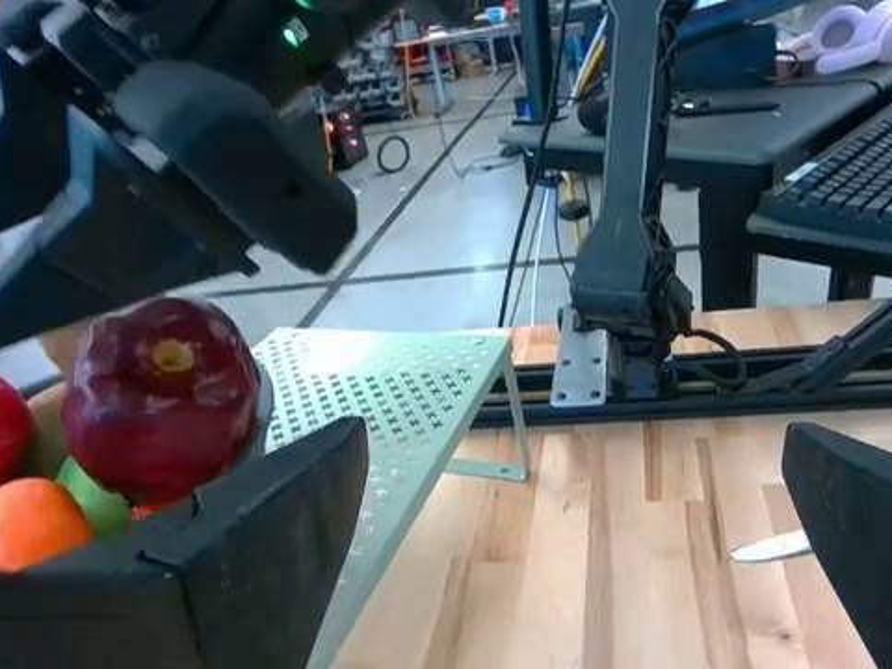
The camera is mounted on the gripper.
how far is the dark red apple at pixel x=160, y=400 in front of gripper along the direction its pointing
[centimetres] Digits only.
9.1
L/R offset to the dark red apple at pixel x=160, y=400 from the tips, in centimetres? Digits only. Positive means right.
-13.7
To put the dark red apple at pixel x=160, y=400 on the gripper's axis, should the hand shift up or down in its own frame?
down
